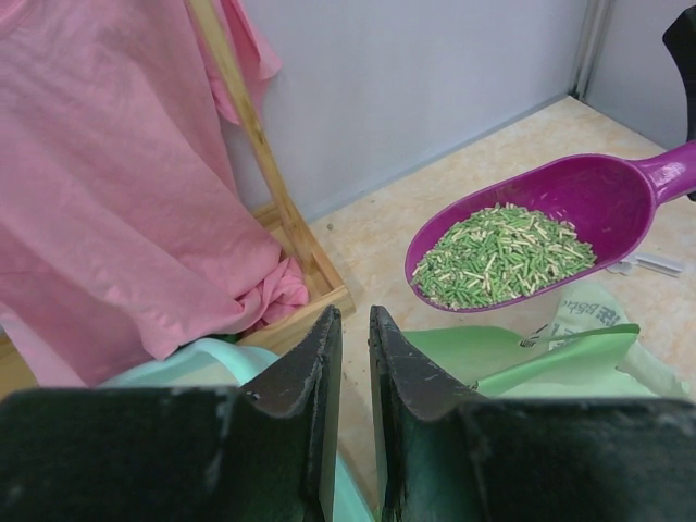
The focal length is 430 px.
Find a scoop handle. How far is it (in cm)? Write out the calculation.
Location: (670, 171)
Edge pixels: (664, 153), (678, 196)
Size in pixels = √((678 - 664)² + (196 - 153)²) = 45 px
True size ≈ 2.2 cm
Distance = focal length × true size / size in pixels = 430 × 2.2 / 45 = 21.0 cm
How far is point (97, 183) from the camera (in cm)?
35.8
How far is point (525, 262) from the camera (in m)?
0.204
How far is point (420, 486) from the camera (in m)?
0.055
